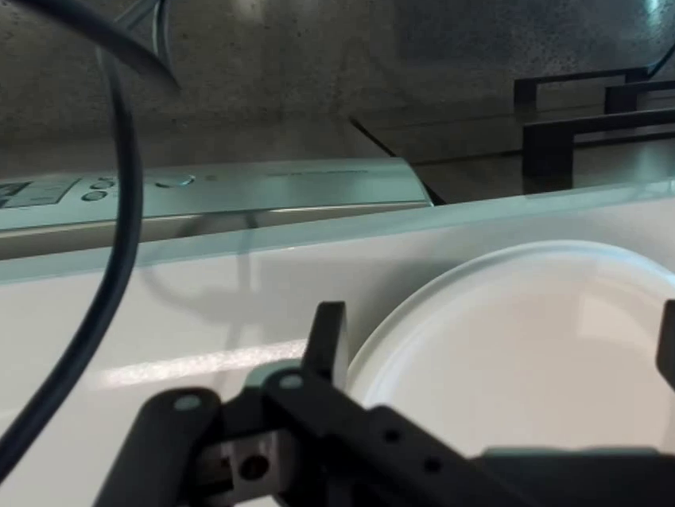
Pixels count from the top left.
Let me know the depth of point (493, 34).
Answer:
About 105.8 cm from the camera.
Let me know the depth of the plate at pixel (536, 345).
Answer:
About 29.8 cm from the camera.
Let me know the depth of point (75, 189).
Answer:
About 37.4 cm from the camera.
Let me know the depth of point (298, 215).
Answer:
About 32.0 cm from the camera.
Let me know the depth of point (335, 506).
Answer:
About 9.8 cm from the camera.
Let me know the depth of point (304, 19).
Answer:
About 103.8 cm from the camera.
